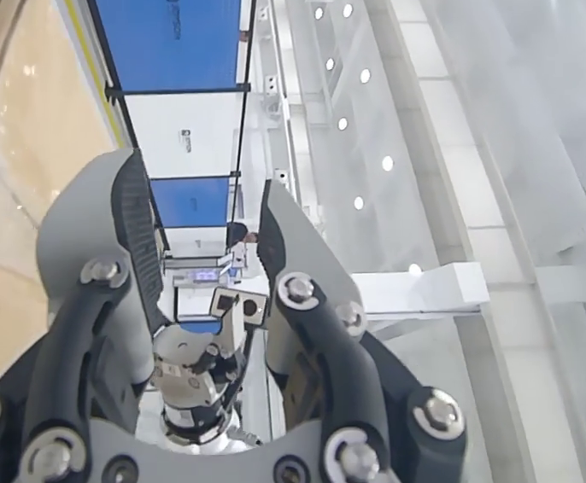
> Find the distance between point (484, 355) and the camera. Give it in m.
Roughly 8.39 m.
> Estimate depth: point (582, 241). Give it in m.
Roughly 7.98 m.
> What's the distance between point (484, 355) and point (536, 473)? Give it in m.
Roughly 1.93 m.
